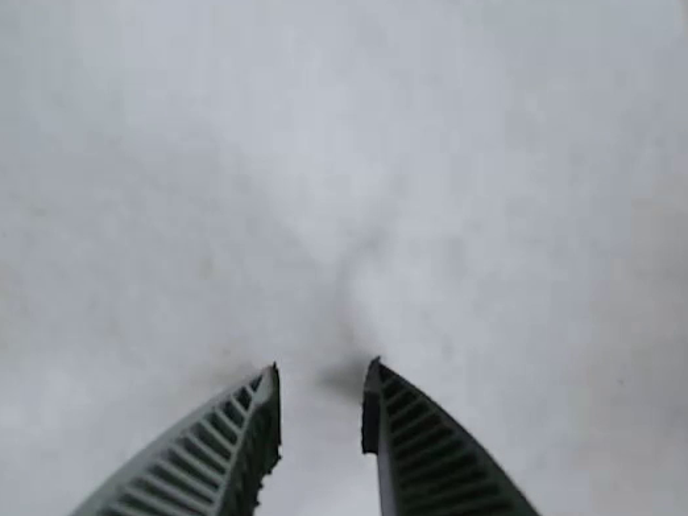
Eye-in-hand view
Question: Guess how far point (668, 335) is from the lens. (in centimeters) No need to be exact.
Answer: 13 cm

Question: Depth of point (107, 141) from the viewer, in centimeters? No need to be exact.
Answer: 12 cm

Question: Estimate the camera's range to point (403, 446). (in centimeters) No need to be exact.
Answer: 10 cm

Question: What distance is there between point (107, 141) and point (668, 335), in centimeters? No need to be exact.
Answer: 12 cm

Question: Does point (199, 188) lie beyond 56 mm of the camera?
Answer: Yes

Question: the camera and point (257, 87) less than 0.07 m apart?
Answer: No

